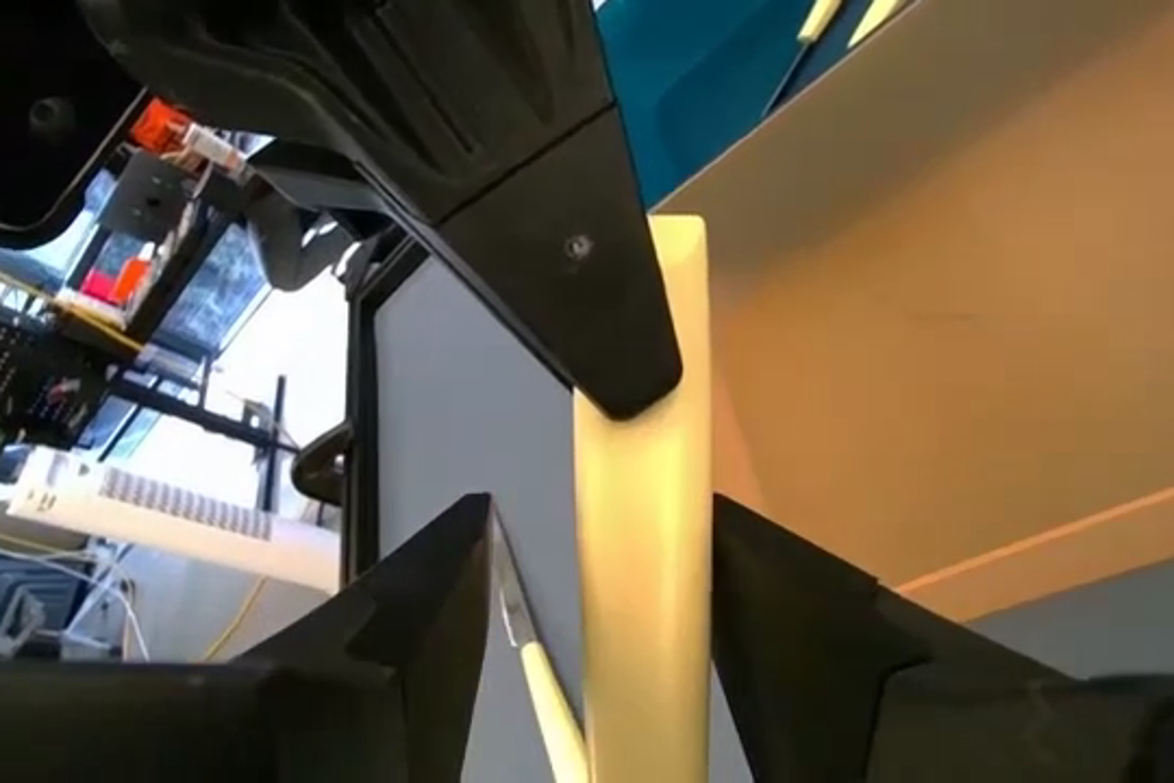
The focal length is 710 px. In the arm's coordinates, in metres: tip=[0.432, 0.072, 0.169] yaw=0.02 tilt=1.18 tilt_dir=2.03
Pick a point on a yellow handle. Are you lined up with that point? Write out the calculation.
Yellow handle: at (564, 738)
Going straight down, the gripper lands at: (985, 706)
Offset right in the picture ≈ -0.163 m
Offset up in the picture ≈ 0.013 m (measured in the arm's xy plane; from this camera angle, the point appears below the landing spot)
Picture right, in the arm's axes = (cos(yaw), sin(yaw)) = (cos(0.02), sin(0.02)) = (1.000, 0.020)
Picture up, in the arm's axes = (-sin(yaw), cos(yaw)) = (-0.020, 1.000)
Move = offset right × picture right + offset up × picture up = -0.163 × (1.000, 0.020) + 0.013 × (-0.020, 1.000) = (-0.163, 0.010) m
New position = tip + move = (0.432, 0.072) + (-0.163, 0.010) = (0.269, 0.082) m
Distance to move = √((-0.163)² + 0.010²) = 0.163 m
Lined up (within 0.02 m)? 0.163 ≥ 0.02, so no
